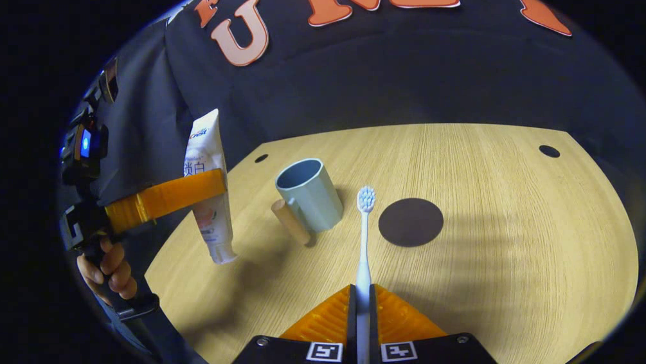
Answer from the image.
[request] Please report the distance between the lens and the tan wooden handle at (290,221).
[reply] Around 232mm.
[request] Using depth, how far is the tan wooden handle at (290,221) from the cup at (309,194)?
[reply] Around 48mm, point to point.
[request] Let me know the depth of the coaster at (411,222).
[reply] It's about 250mm away.
[request] Distance from camera: which is greater, point (237,229) or point (351,236)?
[reply] Point (237,229) is deeper.
[request] Let me know the depth of the cup at (309,194).
[reply] Roughly 259mm.
[request] What is the distance between the camera and the desktop at (524,233)?
[reply] 155mm or so.
